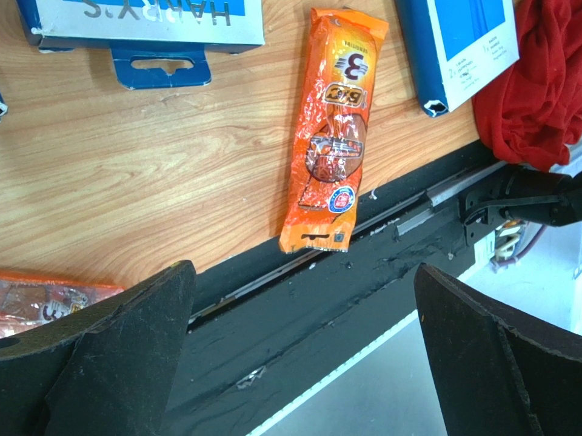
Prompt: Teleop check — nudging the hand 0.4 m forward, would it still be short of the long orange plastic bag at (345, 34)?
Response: nope

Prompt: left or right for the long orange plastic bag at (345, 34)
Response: right

